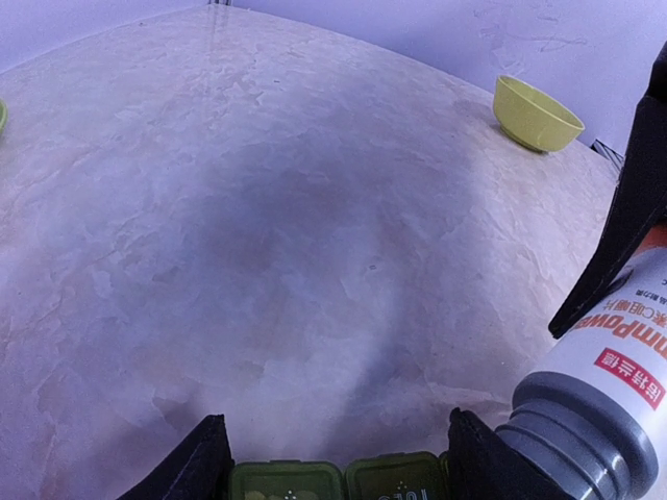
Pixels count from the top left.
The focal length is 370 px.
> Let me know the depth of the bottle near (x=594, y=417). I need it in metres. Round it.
0.06 metres.
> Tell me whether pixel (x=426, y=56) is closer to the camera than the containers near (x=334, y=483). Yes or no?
No.
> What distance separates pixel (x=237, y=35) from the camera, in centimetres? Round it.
38 centimetres.
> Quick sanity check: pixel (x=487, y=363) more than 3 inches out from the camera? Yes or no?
Yes.
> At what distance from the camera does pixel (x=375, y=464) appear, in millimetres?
84 millimetres.
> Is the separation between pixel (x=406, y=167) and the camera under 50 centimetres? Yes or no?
Yes.
